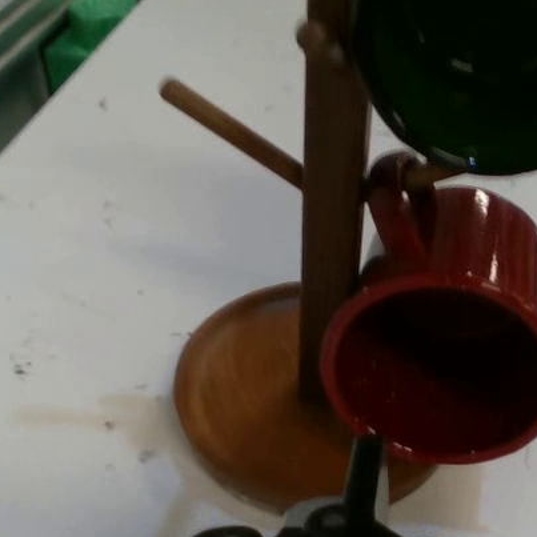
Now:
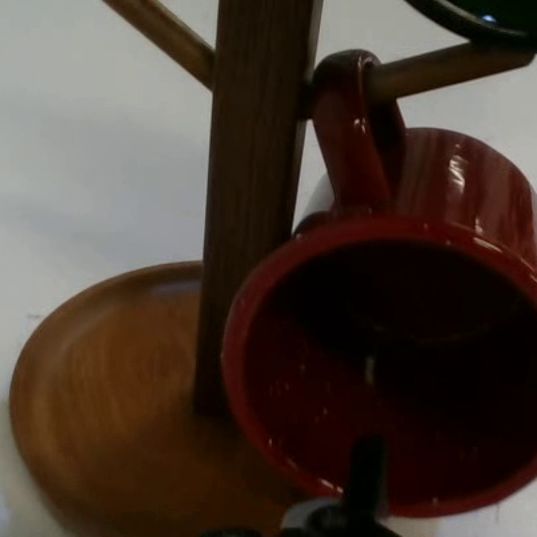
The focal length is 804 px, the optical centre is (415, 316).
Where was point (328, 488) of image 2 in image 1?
[398, 449]
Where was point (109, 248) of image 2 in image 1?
[221, 273]
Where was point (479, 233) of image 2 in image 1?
[484, 279]
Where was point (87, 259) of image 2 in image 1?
[206, 283]
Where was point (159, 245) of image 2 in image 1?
[257, 267]
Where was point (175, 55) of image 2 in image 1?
[273, 166]
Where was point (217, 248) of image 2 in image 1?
[311, 291]
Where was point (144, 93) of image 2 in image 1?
hidden
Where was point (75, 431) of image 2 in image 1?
[221, 417]
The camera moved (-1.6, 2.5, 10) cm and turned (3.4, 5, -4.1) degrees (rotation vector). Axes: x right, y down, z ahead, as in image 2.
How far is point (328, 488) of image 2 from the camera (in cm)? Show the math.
In image 1: (398, 449)
Lens distortion: small
Corrected for the turn = (398, 449) rotated by (-3.4, -5, 4.1) degrees = (316, 495)
Shift in x = 316 − 328 = -12 px
Pixels from centre = 316 − 415 = -99 px
Depth = (focal length × move right − pixels from centre × move ahead) / shift = (804 × (-1.6) − (-99) × 10) / (-12) = (-1286.4 − (-990)) / (-12) = -296.4 / (-12) = 24.7 cm
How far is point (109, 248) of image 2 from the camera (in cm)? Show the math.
In image 1: (221, 273)
Lens distortion: small
Corrected for the turn = (221, 273) rotated by (-3.4, -5, 4.1) degrees = (147, 304)
Shift in y = 304 − 248 = 56 px
Pixels from centre = 304 − 316 = -12 px
Depth = (focal length × move down − pixels from centre × move ahead) / shift = (804 × 2.5 − (-12) × 10) / 56 = (2010 − (-120)) / 56 = 2130 / 56 = 38.0 cm
